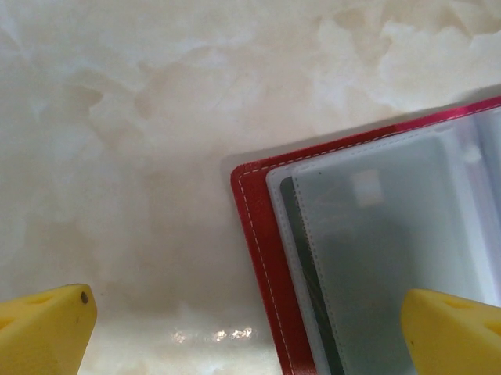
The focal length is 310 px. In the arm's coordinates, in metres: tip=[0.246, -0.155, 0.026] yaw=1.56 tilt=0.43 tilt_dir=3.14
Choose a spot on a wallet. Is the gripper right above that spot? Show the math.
Wallet: pixel (358, 219)
Spot straight below the gripper: (248, 284)
Gap right in the picture ≈ 0.035 m
Gap up in the picture ≈ 0.025 m
Picture right, in the arm's axes = (cos(yaw), sin(yaw)) = (cos(1.56), sin(1.56)) = (0.011, 1.000)
Picture up, in the arm's axes = (-sin(yaw), cos(yaw)) = (-1.000, 0.011)
Move = gap right * picture right + gap up * picture up = 0.035 * (0.011, 1.000) + 0.025 * (-1.000, 0.011) = (-0.025, 0.035) m
New position = tip + move = (0.246, -0.155) + (-0.025, 0.035) = (0.221, -0.120) m
Distance to move = sqrt((-0.025)^2 + 0.035^2) = 0.043 m
Lined up (within 0.02 m)? 0.043 >= 0.02, so no
